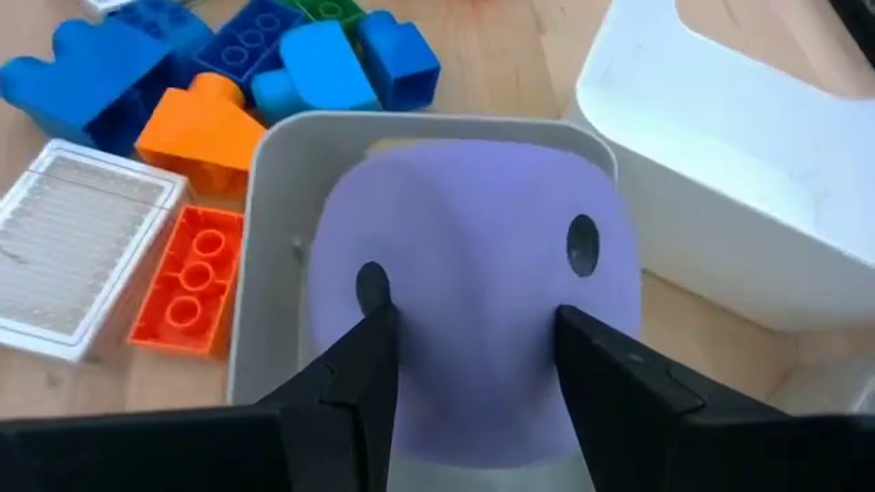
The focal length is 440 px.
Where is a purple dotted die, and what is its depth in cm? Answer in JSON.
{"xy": [470, 301], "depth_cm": 9.4}
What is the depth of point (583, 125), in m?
0.178
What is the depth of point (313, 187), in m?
0.169
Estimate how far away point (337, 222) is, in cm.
11.6
